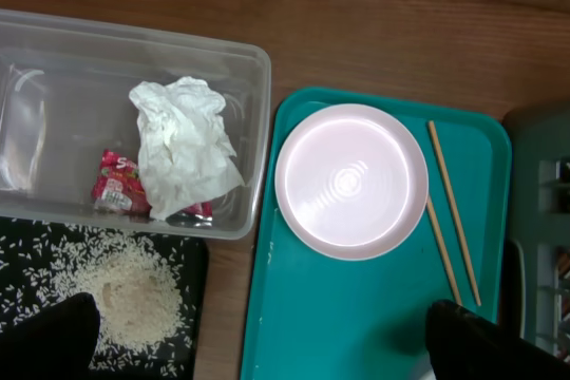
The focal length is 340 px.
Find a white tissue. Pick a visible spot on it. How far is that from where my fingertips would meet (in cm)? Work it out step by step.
Where the fingertips would meet: pixel (260, 312), depth ~ 9.5 cm
White tissue: pixel (189, 173), depth ~ 37.5 cm
Forward = object depth - fingertip depth = 37.5 - 9.5 = 28.0 cm
Right of the fingertips ~ -8.1 cm
Down from the fingertips ~ -5.3 cm
Straight-line distance = sqrt(forward**2 + right**2 + down**2) = sqrt(28.0**2 + (-8.1)**2 + (-5.3)**2) = 29.6 cm
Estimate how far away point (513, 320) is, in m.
0.417
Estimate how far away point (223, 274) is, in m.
0.414
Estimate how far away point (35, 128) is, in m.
0.403
